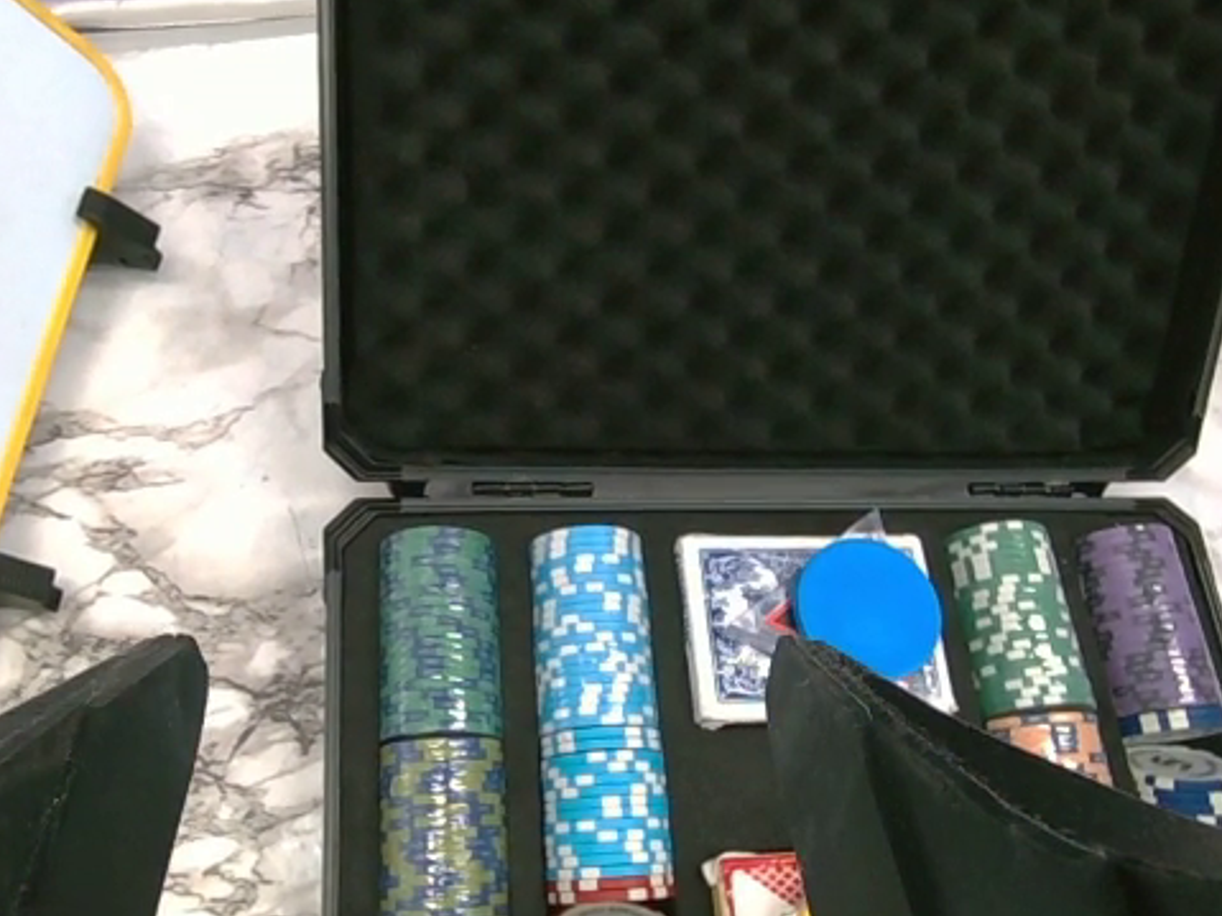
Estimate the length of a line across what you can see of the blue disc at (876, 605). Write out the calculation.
True span: about 5.0 cm
Endpoints: (805, 568), (940, 638)
Apparent span = sqrt((940 - 805)^2 + (638 - 568)^2) = 152 px
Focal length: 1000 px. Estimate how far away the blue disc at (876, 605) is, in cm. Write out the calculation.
Distance from the camera = focal length * true span / apparent span = 1000 * 5.0 / 152 = 32.9 cm
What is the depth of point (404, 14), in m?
0.321
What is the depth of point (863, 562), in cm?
33.6
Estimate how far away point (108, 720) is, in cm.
11.4
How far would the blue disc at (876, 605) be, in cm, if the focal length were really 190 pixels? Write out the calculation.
Distance from the camera = focal length * true span / apparent span = 190 * 5.0 / 152 = 6.2 cm
